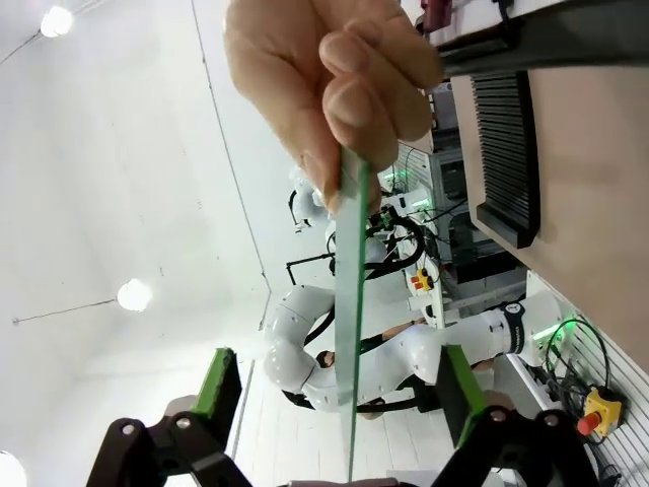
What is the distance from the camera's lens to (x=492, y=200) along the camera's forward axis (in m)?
0.679

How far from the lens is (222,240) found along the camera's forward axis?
17.625ft

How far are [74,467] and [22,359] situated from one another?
5.385 ft

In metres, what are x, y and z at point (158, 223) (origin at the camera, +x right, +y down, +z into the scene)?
(-2.528, -0.417, 5.110)

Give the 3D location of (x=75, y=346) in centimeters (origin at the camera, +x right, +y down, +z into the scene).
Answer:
(-380.1, 144.3, 448.7)

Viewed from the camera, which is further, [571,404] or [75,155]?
[75,155]

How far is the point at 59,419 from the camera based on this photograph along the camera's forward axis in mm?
3468

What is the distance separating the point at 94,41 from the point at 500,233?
562.0 cm

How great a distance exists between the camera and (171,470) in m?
0.091

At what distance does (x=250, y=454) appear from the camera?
2911mm

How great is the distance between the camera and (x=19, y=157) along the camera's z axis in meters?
3.820

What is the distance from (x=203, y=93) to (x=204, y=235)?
2.091 meters

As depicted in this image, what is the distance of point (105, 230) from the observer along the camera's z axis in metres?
5.010

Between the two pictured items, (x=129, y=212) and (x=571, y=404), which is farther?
(x=129, y=212)

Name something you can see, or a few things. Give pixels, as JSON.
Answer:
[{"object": "PCB", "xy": [350, 336]}]

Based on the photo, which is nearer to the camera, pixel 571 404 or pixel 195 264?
pixel 571 404

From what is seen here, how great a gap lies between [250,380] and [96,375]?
2.508 meters

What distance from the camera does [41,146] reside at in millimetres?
4202
